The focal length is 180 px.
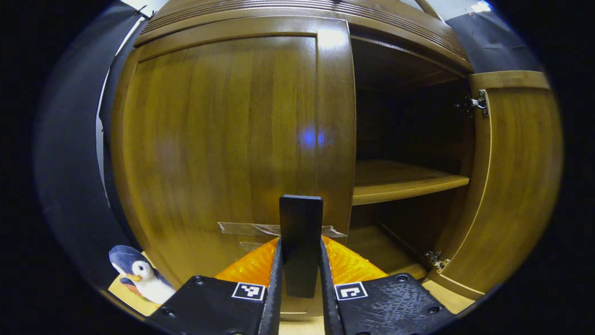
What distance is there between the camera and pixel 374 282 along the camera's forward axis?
0.213ft

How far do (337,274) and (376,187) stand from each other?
0.510ft

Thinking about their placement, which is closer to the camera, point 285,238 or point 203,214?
point 285,238

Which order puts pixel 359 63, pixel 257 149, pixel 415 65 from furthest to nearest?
pixel 359 63 > pixel 415 65 > pixel 257 149

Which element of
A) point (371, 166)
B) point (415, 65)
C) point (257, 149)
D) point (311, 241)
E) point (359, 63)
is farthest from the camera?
point (371, 166)

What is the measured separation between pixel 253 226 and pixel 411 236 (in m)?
0.414

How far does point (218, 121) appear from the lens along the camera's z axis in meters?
0.138

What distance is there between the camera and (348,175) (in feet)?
0.476

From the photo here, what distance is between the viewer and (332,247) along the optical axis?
120 millimetres

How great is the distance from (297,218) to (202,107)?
0.131 metres

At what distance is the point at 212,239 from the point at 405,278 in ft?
0.579

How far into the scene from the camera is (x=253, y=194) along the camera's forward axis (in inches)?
5.94

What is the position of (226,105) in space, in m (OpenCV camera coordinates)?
(-0.060, -0.059, 0.135)

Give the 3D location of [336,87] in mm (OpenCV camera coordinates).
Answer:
(31, -74, 131)

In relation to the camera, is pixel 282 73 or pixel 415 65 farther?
pixel 415 65

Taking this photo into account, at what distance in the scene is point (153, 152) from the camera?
0.137 meters

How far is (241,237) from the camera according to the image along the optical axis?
0.527 ft

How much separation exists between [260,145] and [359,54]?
8.07 inches

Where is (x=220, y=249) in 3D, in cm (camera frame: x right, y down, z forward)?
(-8.5, 10.2, 16.5)

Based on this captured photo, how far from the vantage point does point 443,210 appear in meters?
0.262

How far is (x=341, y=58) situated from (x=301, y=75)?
0.130 ft

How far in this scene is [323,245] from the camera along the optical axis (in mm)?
122
